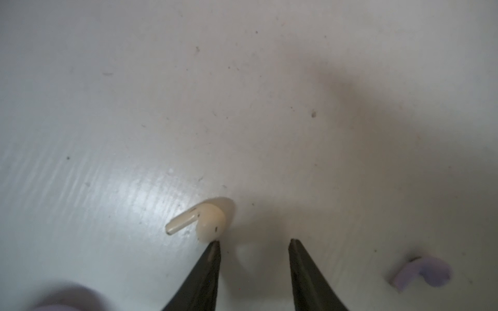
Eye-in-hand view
Input: To centre the lavender earbud located at column 428, row 271 in the frame, would a left or right pan of the camera help?
Output: right
Input: If the lavender earbud located at column 428, row 271 started tipping sideways toward the loose cream earbud located at column 207, row 218, which side of the lavender earbud located at column 428, row 271, left or right as the camera sees it, would need a brace?
Output: left
